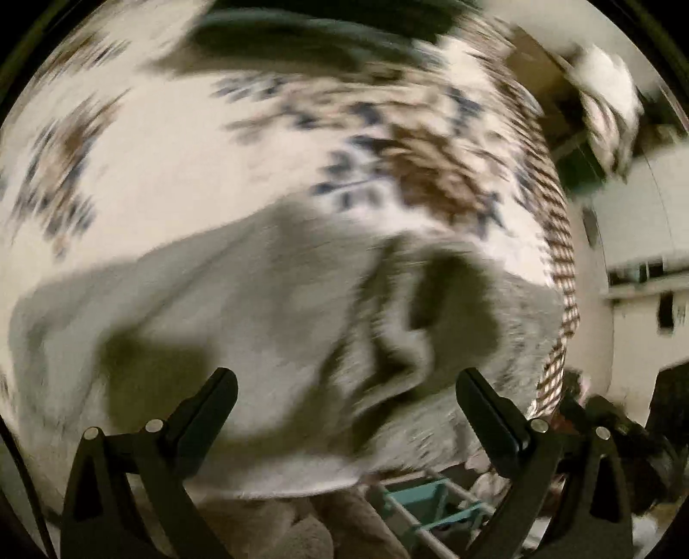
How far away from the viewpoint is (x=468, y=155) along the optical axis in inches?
12.05

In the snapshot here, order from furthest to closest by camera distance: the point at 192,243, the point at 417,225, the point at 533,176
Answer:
the point at 533,176
the point at 417,225
the point at 192,243

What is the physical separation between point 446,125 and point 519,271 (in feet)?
0.757

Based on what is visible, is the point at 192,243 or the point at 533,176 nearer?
the point at 192,243

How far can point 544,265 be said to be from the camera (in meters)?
0.339

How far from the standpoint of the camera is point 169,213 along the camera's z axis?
0.186 meters

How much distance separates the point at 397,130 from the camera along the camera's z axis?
0.887ft

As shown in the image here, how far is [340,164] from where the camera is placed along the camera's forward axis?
24.2 cm

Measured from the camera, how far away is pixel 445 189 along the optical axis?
0.919ft

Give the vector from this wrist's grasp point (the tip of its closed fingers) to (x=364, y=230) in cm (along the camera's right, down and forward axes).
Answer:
(1.8, -8.9, 10.5)

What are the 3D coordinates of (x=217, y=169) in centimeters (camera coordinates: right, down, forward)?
(-11.7, -11.0, 20.3)

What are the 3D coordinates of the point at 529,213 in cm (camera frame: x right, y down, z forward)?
(30.3, -12.6, 34.2)

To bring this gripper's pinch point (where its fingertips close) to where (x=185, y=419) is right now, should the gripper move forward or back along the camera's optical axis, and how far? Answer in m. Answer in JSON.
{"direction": "back", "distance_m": 0.063}

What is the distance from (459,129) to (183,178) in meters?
0.364

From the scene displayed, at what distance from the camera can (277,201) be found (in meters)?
0.219

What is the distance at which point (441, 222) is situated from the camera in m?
0.273

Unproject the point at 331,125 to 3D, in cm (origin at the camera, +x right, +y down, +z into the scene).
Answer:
(-1.5, -17.8, 24.5)

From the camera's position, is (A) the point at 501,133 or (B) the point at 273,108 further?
(A) the point at 501,133

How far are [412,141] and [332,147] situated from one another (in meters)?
0.105

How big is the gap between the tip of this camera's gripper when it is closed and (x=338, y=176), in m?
0.182

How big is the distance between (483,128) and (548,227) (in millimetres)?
209

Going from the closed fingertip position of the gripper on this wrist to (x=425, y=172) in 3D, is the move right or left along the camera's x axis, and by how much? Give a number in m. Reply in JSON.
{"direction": "right", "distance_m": 0.093}

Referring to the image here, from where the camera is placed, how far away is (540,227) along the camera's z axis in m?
0.349

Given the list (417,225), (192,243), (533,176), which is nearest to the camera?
(192,243)

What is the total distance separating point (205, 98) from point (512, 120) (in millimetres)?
542

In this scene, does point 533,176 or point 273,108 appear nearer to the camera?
point 273,108
